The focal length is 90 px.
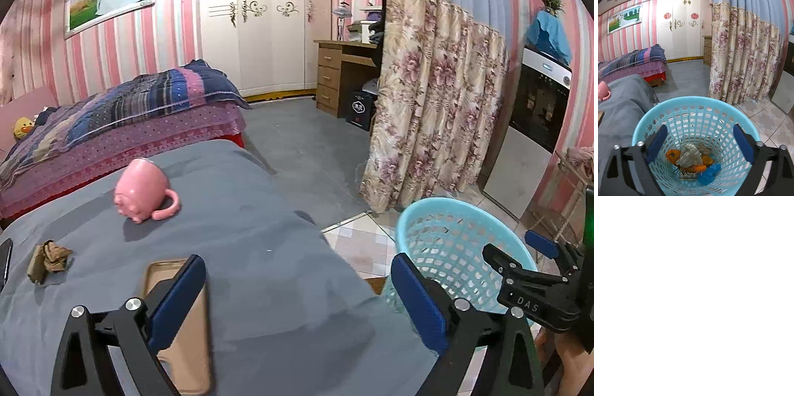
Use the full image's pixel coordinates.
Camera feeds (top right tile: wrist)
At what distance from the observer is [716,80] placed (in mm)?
724

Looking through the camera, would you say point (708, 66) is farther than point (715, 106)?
Yes

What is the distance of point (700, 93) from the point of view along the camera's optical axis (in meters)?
1.189

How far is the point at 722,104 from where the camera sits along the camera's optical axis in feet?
0.790

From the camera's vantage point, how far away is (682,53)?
2433 millimetres

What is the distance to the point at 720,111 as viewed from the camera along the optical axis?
0.816ft

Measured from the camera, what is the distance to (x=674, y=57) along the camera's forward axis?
2422 mm

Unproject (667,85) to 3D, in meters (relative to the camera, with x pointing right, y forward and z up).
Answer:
(-0.435, 1.377, 0.198)

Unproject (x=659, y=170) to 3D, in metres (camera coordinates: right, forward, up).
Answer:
(-0.087, 0.156, -0.167)

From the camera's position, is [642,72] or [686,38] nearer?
[642,72]

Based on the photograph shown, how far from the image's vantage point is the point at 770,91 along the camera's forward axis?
1.190m

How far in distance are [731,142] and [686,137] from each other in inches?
6.34

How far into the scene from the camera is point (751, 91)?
36.71 inches

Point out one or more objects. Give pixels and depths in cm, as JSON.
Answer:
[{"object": "blue basket", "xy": [642, 131], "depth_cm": 15.8}]

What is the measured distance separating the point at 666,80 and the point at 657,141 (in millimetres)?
1546

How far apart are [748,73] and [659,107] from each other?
0.821 metres

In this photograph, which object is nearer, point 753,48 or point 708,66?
point 753,48

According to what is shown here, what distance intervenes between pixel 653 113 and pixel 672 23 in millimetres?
2630
